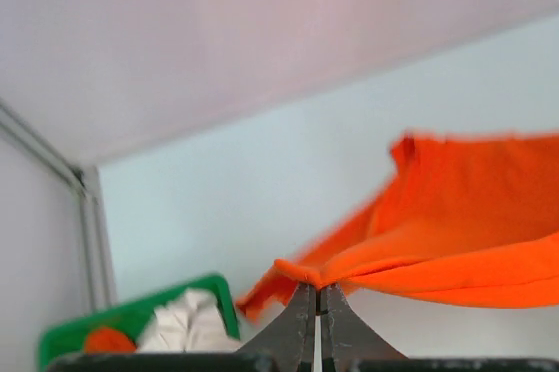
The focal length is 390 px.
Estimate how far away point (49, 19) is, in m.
0.483
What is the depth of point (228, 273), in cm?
57.8
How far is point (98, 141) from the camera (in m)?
0.663
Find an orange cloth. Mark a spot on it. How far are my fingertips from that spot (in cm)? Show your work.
Where the fingertips would meet: pixel (318, 286), depth ≈ 14.9 cm
Orange cloth: pixel (105, 339), depth ≈ 52.2 cm
Ahead = object depth - fingertip depth = 52.2 - 14.9 = 37.3 cm
Right of the fingertips ≈ -29.2 cm
Down from the fingertips ≈ 11.6 cm
Straight-line distance = √(ahead² + right² + down²) = √(37.3² + (-29.2)² + 11.6²) = 48.8 cm
